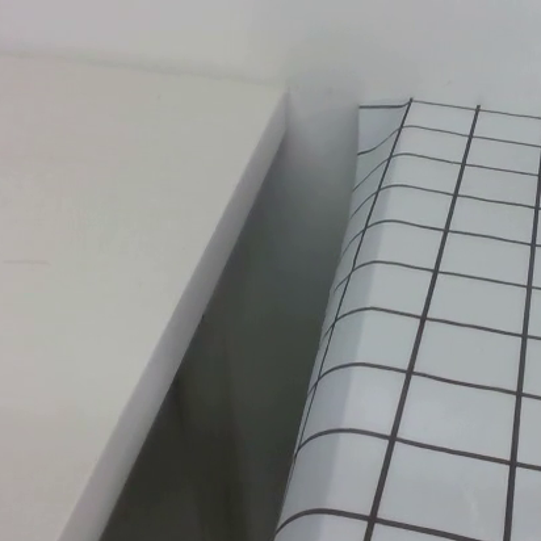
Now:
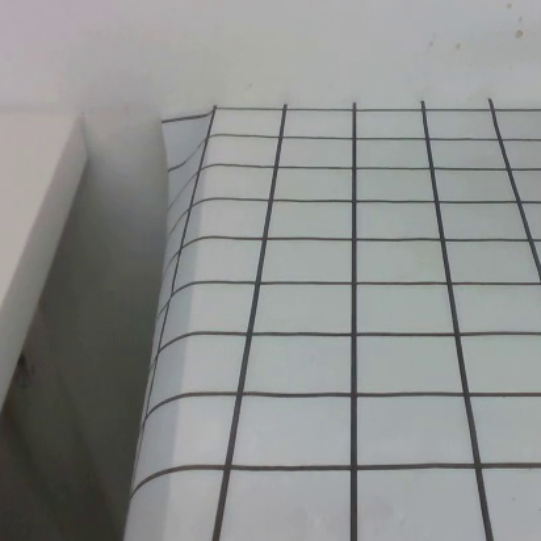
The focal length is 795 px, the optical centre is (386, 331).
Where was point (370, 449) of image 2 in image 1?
[531, 450]
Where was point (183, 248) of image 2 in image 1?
[367, 228]
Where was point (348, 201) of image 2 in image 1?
[531, 207]
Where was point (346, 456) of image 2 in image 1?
[506, 451]
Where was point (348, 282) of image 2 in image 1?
[524, 285]
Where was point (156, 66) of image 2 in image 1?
[365, 53]
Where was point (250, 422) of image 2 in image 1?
[417, 400]
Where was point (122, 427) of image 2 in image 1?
[263, 390]
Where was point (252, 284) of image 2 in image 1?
[430, 271]
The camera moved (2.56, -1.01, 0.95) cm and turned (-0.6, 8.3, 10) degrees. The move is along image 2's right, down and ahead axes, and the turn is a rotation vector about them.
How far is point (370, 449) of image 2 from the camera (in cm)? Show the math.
In image 1: (531, 450)
Lens distortion: small
Without the rotation = (531, 450) rotated by (0.6, -8.3, -10) degrees = (432, 423)
Parallax in x = 432 − 370 = 62 px
Pixels from centre = 432 − 386 = 46 px
Depth = (focal length × move right − pixels from centre × move ahead) ÷ parallax = (795 × 2.56 − 46 × 0.95) ÷ 62 = (2035.2 − 43.7) ÷ 62 = 1991.5 ÷ 62 = 32.1 cm
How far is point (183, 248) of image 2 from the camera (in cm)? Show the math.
In image 1: (367, 228)
Lens distortion: small
Without the rotation = (367, 228) rotated by (0.6, -8.3, -10) degrees = (232, 233)
Parallax in x = 232 − 183 = 49 px
Pixels from centre = 232 − 386 = -154 px
Depth = (focal length × move right − pixels from centre × move ahead) ÷ parallax = (795 × 2.56 − (-154) × 0.95) ÷ 49 = (2035.2 − (-146.3)) ÷ 49 = 2181.5 ÷ 49 = 44.5 cm
